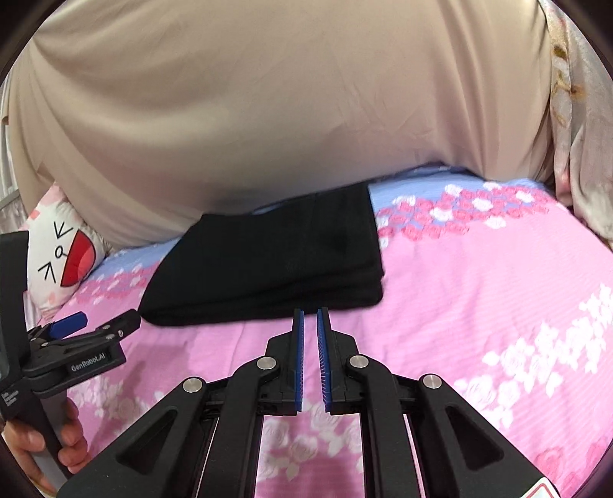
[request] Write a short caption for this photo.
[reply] Gripper facing folded black cloth on a bed
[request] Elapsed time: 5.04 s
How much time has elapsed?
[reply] The elapsed time is 5.04 s.
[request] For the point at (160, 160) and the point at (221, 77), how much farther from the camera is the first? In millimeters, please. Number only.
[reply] 77
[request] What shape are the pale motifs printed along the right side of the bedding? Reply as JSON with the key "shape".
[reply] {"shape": "flower"}
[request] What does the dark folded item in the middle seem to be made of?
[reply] It seems to be made of soft black fabric.
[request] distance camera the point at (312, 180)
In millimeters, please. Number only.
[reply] 393
